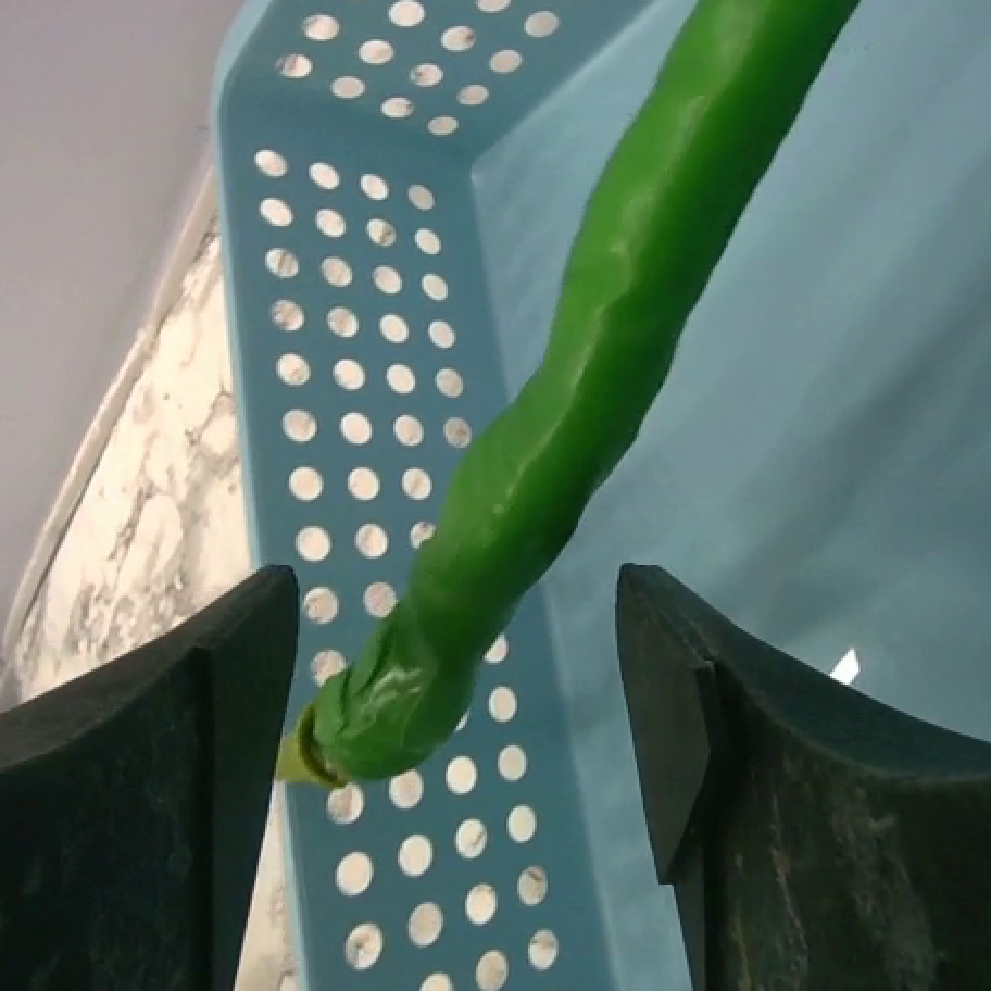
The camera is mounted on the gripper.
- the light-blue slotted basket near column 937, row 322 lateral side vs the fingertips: right
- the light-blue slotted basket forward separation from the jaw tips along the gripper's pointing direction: 4.0 cm
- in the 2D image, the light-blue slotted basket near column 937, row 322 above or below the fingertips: above
